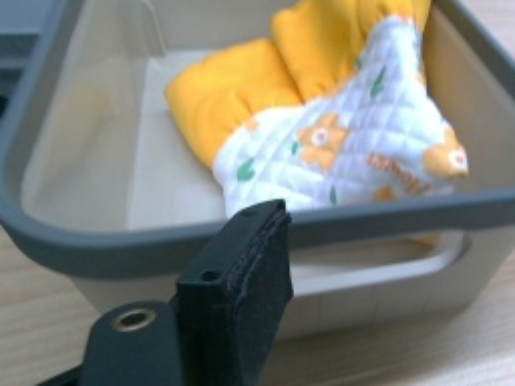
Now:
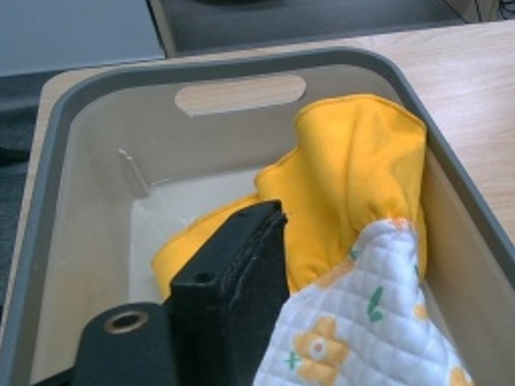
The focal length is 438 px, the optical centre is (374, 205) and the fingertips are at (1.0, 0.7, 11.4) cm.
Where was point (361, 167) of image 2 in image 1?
out of view
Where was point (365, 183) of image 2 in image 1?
out of view
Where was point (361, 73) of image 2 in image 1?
out of view
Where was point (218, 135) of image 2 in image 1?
[236, 5]
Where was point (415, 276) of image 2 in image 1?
[417, 58]
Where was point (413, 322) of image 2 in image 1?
[413, 86]
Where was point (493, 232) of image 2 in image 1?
[490, 46]
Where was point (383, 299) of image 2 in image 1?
[386, 75]
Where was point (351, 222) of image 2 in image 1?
[360, 28]
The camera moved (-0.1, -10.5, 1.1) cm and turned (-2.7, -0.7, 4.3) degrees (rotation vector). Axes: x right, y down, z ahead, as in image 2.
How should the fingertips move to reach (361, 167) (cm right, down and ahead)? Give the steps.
In image 1: out of view, so can't triangulate
Depth ≈ 20.2 cm
Right of the camera = (x - centre x) × depth / focal length = (361 - 374) × 20.2 / 438 = -0.6 cm
Down from the camera = (y - centre y) × depth / focal length = (167 - 205) × 20.2 / 438 = -1.8 cm
Offset = (right, down, depth) - fingertips = (-0.6, -1.8, 20.2) - (1.0, 0.7, 11.4) = (-1.6, -2.5, 8.8) cm
If I closed now, would that point be between the fingertips? no
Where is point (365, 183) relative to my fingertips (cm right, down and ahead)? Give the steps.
In image 1: out of view, so can't triangulate
Depth ≈ 19.7 cm
Right of the camera = (x - centre x) × depth / focal length = (365 - 374) × 19.7 / 438 = -0.4 cm
Down from the camera = (y - centre y) × depth / focal length = (183 - 205) × 19.7 / 438 = -1.0 cm
Offset = (right, down, depth) - fingertips = (-0.4, -1.0, 19.7) - (1.0, 0.7, 11.4) = (-1.4, -1.7, 8.3) cm
If I closed now, would that point be between the fingertips? no
